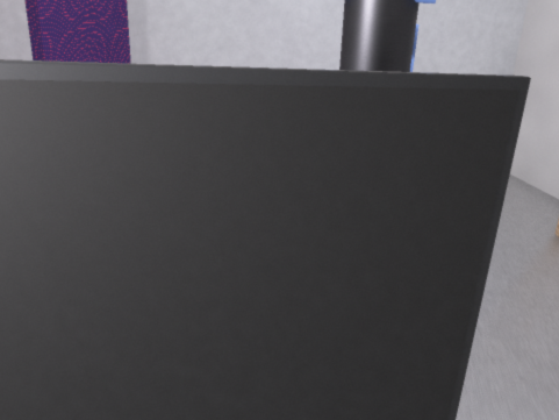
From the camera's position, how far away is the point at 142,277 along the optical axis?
295mm

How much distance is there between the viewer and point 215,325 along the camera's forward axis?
0.321m

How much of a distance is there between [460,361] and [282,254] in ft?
0.654

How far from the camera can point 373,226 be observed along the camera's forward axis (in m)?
0.320

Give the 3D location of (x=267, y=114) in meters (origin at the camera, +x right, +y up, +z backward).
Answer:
(-0.007, 0.057, -0.272)

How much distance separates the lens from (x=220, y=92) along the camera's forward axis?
0.856 ft

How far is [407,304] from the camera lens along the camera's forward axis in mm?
355

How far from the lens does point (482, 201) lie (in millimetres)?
334

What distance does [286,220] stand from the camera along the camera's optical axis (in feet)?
0.992

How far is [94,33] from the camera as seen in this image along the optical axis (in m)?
2.013

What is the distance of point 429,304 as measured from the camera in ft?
1.181

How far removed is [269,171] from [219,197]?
0.034 meters

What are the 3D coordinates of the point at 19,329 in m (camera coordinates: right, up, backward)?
(-0.156, -0.071, -0.290)

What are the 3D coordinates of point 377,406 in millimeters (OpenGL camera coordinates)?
(82, -163, -390)

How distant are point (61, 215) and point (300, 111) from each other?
15.0cm
